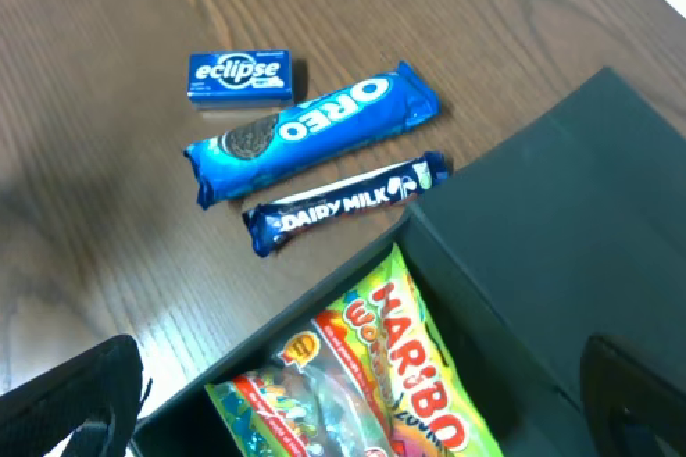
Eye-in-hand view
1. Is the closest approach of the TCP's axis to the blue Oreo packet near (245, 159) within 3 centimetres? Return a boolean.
false
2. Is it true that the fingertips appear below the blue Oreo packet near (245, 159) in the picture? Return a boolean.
True.
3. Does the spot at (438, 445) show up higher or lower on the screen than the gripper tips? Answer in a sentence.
In the camera image, the spot at (438, 445) appears lower than the gripper tips.
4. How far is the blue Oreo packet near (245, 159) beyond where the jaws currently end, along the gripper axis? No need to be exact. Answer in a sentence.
In the gripper's forward direction, the gap from the tips to the blue Oreo packet near (245, 159) measures 21 centimetres.
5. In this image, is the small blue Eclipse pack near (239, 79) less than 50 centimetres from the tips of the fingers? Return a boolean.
true
